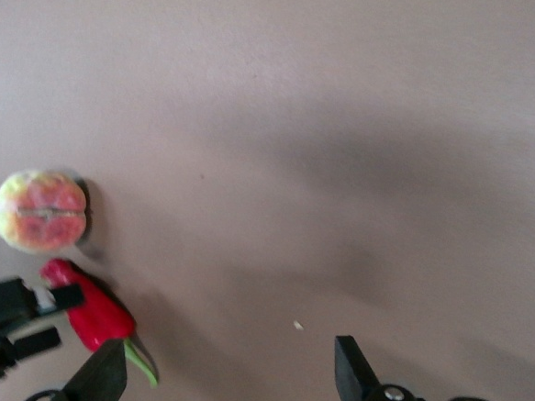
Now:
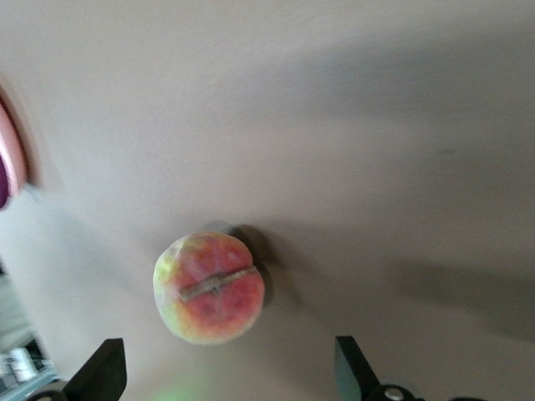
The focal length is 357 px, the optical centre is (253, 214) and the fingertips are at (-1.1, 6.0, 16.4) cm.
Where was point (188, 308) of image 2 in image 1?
[19, 222]
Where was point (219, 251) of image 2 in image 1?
[62, 192]
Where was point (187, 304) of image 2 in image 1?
[20, 218]
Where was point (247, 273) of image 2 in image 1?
[76, 216]
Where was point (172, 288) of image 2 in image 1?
[12, 203]
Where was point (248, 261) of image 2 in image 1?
[80, 208]
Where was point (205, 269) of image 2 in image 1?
[45, 200]
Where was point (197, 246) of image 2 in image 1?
[47, 183]
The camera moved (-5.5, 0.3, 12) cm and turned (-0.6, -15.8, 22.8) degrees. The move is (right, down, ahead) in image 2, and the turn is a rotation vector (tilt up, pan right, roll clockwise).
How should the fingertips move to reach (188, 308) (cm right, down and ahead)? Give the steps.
In image 1: (19, 222)
Lens distortion: small, but the parallax is too slight for a reliable depth
Depth ≈ 22.6 cm
Right of the camera = (x − centre x) × depth / focal length = (188 − 253) × 22.6 / 357 = -4.1 cm
Down from the camera = (y − centre y) × depth / focal length = (308 − 214) × 22.6 / 357 = 6.0 cm
From the fingertips = (right, down, depth) − fingertips = (-4.1, 6.0, 22.6) − (-1.1, 6.0, 16.4) = (-3.0, 0.0, 6.2) cm
Is that point where the fingertips would close? no
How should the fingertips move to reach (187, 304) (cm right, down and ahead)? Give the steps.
In image 1: (20, 218)
Lens distortion: small, but the parallax is too slight for a reliable depth
Depth ≈ 22.5 cm
Right of the camera = (x − centre x) × depth / focal length = (187 − 253) × 22.5 / 357 = -4.2 cm
Down from the camera = (y − centre y) × depth / focal length = (304 − 214) × 22.5 / 357 = 5.7 cm
From the fingertips = (right, down, depth) − fingertips = (-4.2, 5.7, 22.5) − (-1.1, 6.0, 16.4) = (-3.1, -0.3, 6.1) cm
Is that point where the fingertips would close? no
